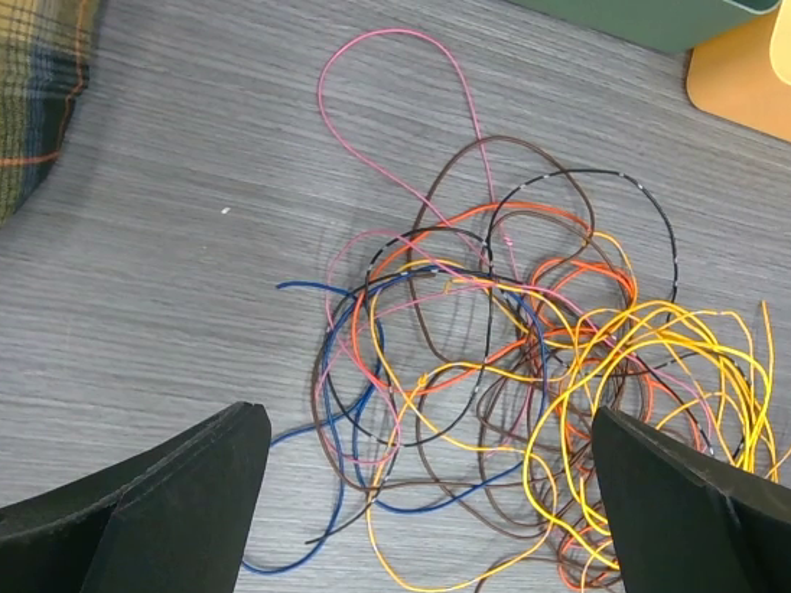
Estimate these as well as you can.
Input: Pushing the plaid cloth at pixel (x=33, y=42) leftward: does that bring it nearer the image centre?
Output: no
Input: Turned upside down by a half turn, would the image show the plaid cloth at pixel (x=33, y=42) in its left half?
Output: no
